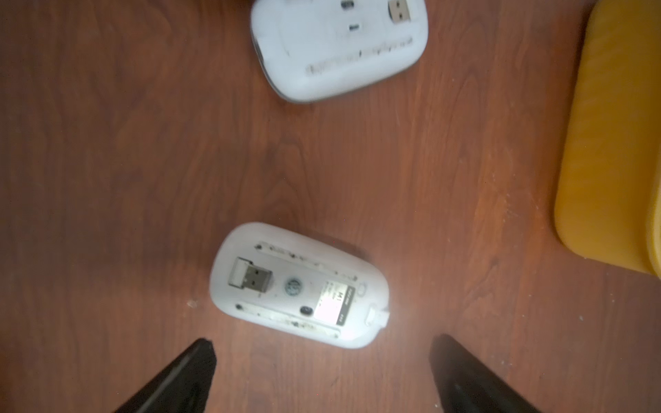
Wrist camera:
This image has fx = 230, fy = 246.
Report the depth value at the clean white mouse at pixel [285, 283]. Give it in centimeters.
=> Roughly 13.4 cm from the viewpoint.
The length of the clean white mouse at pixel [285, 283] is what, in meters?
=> I'd put the clean white mouse at pixel [285, 283] at 0.110 m.
